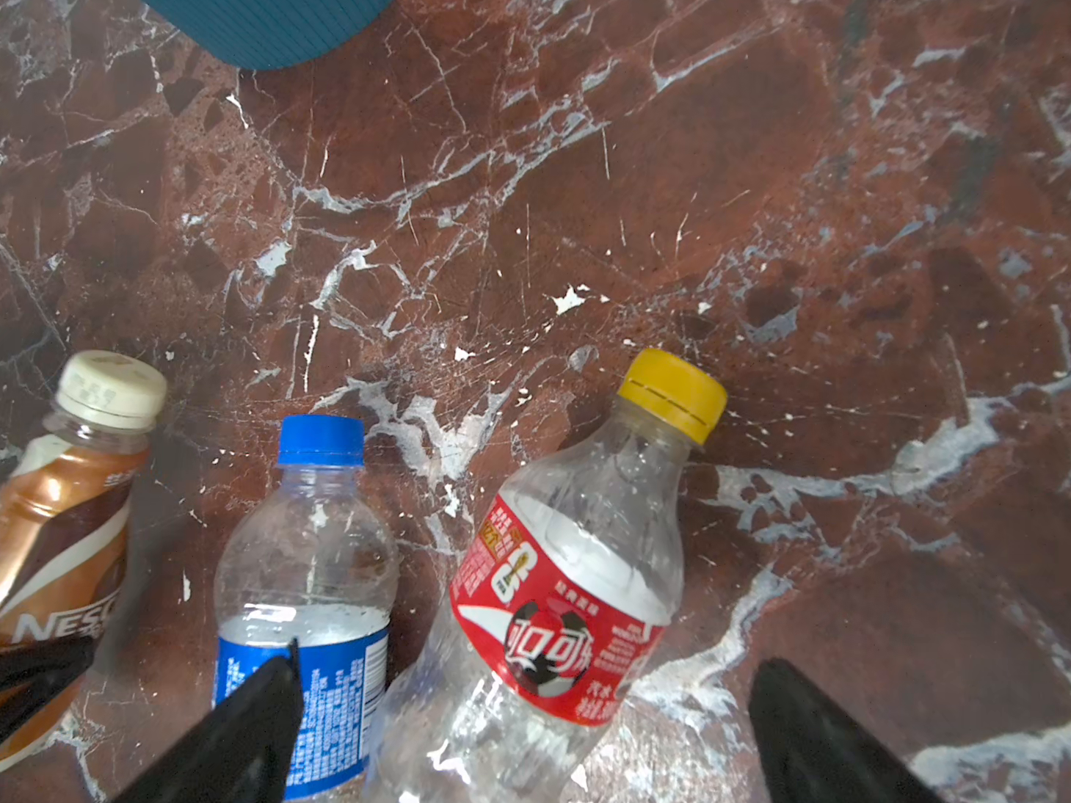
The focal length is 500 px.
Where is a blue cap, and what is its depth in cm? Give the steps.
Position in the image: (320, 440)
Endpoints: (280, 439), (363, 442)
Span in the image = sqrt((363 - 280)^2 + (442 - 439)^2) = 83 px
Physical span: about 3.0 cm
Distance = focal length * physical span / span in the image = 500 * 3.0 / 83 = 18.1 cm
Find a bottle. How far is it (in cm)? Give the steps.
Position in the image: (570, 581)
Endpoints: (462, 563), (644, 663)
Span in the image = sqrt((644 - 462)^2 + (663 - 563)^2) = 208 px
Physical span: about 5.8 cm
Distance = focal length * physical span / span in the image = 500 * 5.8 / 208 = 13.9 cm
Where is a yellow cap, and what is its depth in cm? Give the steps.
Position in the image: (663, 385)
Endpoints: (631, 365), (718, 418)
Span in the image = sqrt((718 - 631)^2 + (418 - 365)^2) = 102 px
Physical span: about 2.9 cm
Distance = focal length * physical span / span in the image = 500 * 2.9 / 102 = 14.2 cm
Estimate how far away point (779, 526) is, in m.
0.17
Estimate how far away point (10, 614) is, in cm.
18.9
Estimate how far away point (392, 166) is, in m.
0.24
